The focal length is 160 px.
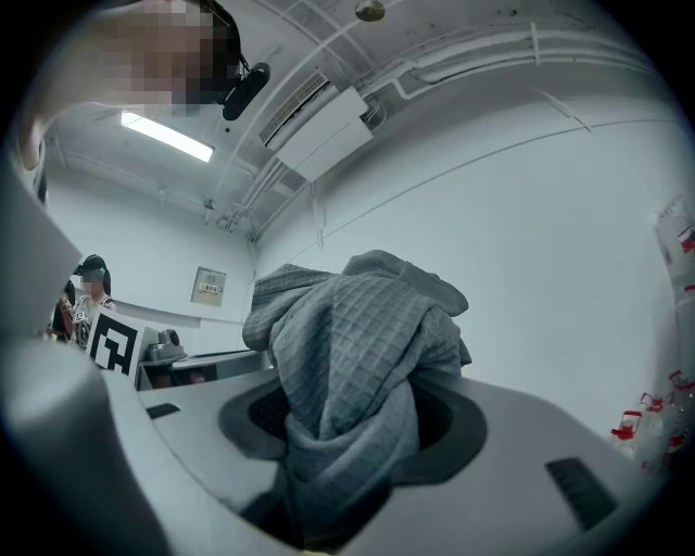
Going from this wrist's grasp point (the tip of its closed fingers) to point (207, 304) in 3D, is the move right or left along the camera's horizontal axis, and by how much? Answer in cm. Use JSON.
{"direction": "left", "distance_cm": 218.2}

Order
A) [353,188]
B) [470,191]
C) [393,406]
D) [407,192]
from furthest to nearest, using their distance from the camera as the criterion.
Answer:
1. [353,188]
2. [407,192]
3. [470,191]
4. [393,406]

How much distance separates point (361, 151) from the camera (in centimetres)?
169.6

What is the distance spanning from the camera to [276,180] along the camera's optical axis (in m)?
1.934

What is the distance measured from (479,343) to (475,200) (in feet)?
2.766

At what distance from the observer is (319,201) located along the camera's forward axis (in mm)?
1916

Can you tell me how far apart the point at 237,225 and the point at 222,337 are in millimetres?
1926

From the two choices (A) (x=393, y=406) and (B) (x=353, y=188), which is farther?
(B) (x=353, y=188)

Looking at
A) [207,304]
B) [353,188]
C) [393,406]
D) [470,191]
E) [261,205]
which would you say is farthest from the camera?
[261,205]

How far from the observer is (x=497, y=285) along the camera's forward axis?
67.7 centimetres

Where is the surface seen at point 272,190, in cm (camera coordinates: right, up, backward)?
(-117.5, 133.5, -214.3)

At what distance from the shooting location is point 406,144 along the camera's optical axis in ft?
4.199

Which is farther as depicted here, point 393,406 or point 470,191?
point 470,191

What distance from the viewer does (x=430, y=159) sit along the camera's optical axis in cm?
108.9

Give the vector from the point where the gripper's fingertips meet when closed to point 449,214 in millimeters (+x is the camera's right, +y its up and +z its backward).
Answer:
(637, 472, -813)

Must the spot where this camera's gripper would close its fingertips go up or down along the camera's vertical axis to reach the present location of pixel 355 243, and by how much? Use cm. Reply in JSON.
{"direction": "up", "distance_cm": 35.7}

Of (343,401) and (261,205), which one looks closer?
(343,401)

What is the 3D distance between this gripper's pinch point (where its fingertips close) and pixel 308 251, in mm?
1778

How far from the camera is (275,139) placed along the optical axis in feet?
4.157

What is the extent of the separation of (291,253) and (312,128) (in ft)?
4.656

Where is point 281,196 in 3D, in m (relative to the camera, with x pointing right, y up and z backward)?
(-1.066, 1.300, -2.275)

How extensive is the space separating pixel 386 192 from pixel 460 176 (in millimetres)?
606

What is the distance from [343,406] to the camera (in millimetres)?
61

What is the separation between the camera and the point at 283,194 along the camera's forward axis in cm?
221.3

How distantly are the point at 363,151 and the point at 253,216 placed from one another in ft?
6.754

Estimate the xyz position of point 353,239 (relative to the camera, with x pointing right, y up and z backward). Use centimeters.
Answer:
(2.5, 34.8, -138.9)

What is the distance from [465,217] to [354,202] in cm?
103.6
